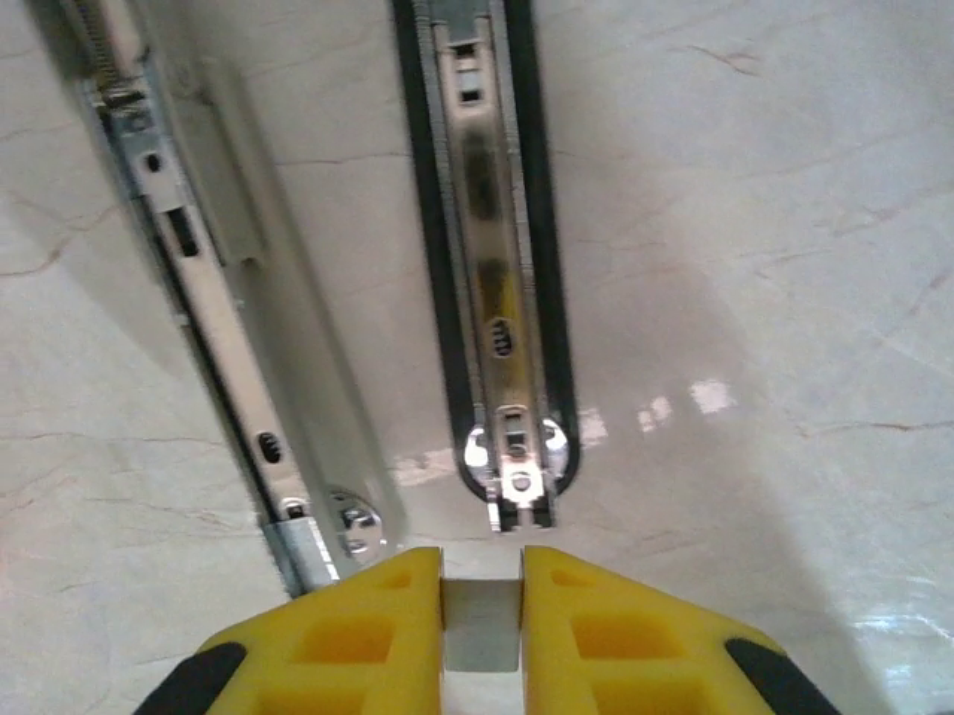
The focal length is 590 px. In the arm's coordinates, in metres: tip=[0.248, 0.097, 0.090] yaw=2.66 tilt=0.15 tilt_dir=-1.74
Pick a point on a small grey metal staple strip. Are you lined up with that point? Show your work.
Small grey metal staple strip: at (482, 632)
Where the gripper would land: (479, 580)
Gap right in the picture: about 0.001 m
Gap up in the picture: about -0.008 m
Picture right, in the arm's axes = (cos(yaw), sin(yaw)) = (cos(2.66), sin(2.66)) = (-0.886, 0.463)
Picture up, in the arm's axes = (-sin(yaw), cos(yaw)) = (-0.463, -0.886)
Move = gap right * picture right + gap up * picture up = 0.001 * (-0.886, 0.463) + (-0.008) * (-0.463, -0.886) = (0.003, 0.008) m
New position = tip + move = (0.248, 0.097) + (0.003, 0.008) = (0.251, 0.105) m
Distance to move = sqrt(0.003^2 + 0.008^2) = 0.009 m
Lined up (within 0.02 m)? 0.009 < 0.02, so yes
